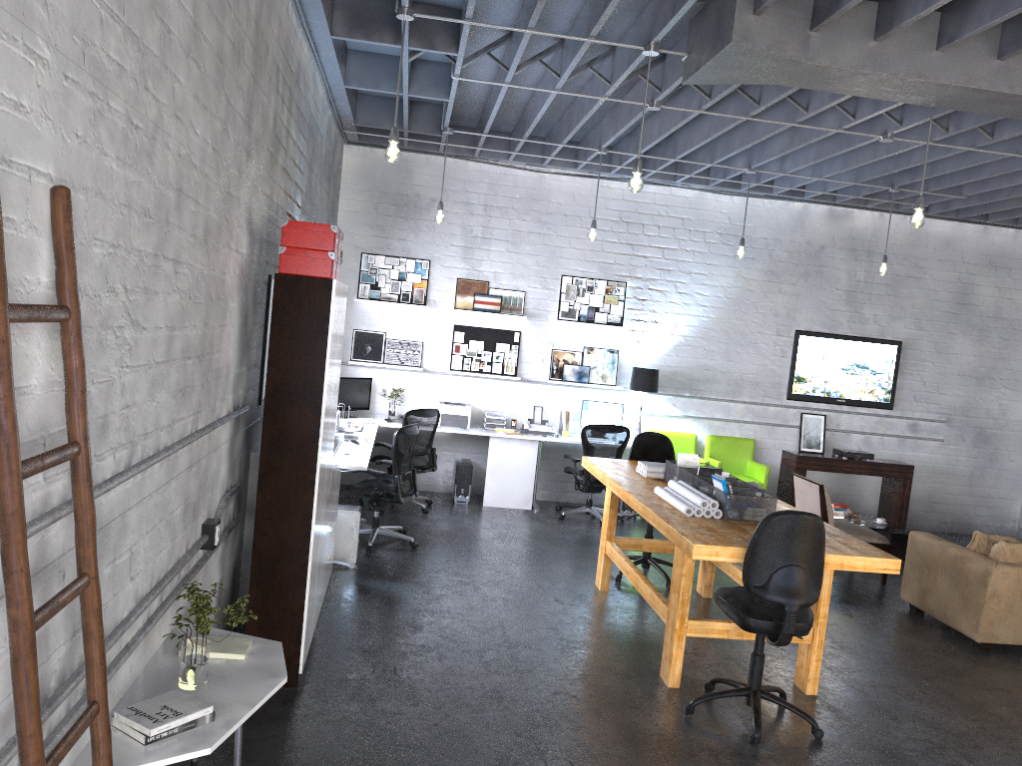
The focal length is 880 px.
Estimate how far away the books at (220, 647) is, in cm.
346.7
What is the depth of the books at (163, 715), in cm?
281.9
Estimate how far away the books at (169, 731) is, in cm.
283.2
